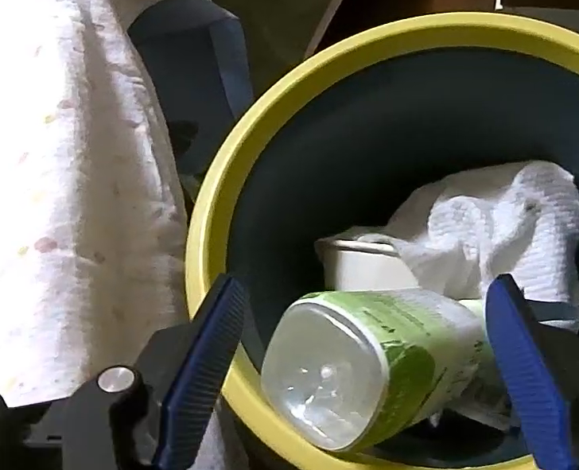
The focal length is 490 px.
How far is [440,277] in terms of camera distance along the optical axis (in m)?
0.255

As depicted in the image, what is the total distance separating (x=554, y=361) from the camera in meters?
0.080

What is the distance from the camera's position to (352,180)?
0.977 ft

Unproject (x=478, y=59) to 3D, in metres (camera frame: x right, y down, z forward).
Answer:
(0.101, -0.094, 0.237)

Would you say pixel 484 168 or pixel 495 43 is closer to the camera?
pixel 495 43

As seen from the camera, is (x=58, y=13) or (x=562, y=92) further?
(x=58, y=13)

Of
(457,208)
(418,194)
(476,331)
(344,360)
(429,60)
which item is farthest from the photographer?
(418,194)

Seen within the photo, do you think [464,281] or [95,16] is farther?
[95,16]

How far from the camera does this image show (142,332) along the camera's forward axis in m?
0.223

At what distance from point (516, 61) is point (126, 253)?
0.744 feet

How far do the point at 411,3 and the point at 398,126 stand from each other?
1.224 meters

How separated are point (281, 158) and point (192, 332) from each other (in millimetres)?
173

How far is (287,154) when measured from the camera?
262 mm

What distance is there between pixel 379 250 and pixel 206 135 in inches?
14.98

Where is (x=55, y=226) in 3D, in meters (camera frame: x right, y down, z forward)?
(-0.105, -0.001, 0.200)

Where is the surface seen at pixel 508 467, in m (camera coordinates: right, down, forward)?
(0.069, 0.081, 0.139)

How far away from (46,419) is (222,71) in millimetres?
500

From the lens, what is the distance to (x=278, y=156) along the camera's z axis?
259 mm

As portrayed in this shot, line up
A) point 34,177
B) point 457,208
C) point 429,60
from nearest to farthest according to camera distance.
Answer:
point 34,177
point 429,60
point 457,208

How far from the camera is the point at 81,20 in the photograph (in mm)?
293

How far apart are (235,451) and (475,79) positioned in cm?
23.6

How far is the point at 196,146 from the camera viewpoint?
586 mm

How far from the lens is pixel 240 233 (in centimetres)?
24.3
